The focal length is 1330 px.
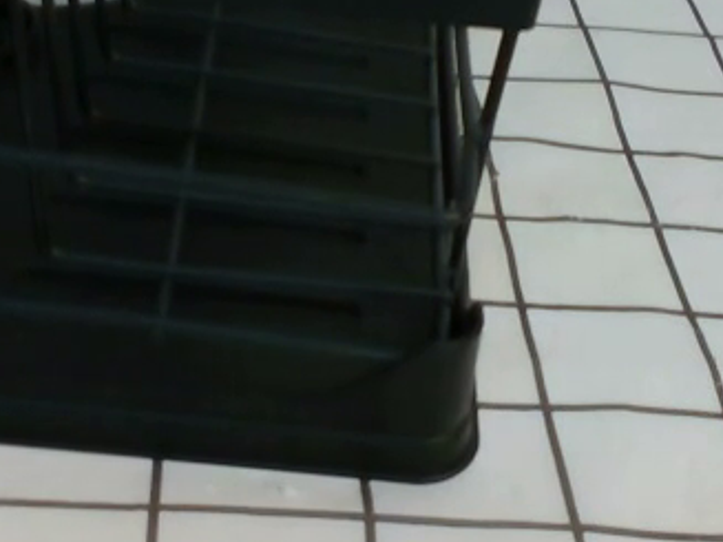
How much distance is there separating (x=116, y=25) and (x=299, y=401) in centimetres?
16.7

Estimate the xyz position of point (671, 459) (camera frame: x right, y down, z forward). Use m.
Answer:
(0.075, 0.045, 0.324)

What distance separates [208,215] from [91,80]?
6.7cm

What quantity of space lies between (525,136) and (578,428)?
0.391ft

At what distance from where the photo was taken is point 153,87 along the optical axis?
39.8 centimetres

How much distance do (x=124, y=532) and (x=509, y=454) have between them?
3.63 inches

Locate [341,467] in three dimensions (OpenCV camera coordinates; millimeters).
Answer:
(-5, 45, 305)

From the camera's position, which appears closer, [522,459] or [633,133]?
[522,459]

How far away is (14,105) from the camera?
384 millimetres

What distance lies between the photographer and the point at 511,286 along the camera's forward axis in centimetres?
36.2

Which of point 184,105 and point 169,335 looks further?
point 184,105

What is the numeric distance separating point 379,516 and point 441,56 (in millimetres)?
182

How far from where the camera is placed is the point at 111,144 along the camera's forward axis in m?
0.375

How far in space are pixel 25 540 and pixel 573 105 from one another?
0.767 feet

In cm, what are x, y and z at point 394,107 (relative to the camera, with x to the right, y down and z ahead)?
(1.0, -5.1, 41.1)

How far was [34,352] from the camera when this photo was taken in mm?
304

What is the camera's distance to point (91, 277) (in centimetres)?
33.4

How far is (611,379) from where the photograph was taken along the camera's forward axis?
1.120 ft

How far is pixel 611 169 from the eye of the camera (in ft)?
1.342

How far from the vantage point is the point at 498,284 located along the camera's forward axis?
362mm

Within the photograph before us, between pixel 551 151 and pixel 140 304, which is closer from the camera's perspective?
pixel 140 304
